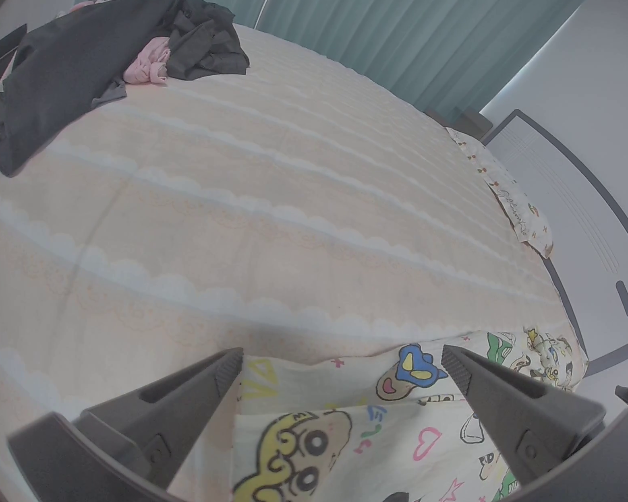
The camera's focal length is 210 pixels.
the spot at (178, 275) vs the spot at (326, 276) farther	The spot at (326, 276).
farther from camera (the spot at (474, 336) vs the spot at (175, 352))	The spot at (474, 336).
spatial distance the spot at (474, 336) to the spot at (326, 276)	15.3 cm.
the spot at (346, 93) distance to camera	46.5 cm.
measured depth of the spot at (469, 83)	99.3 cm.
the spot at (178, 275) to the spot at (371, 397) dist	12.6 cm.
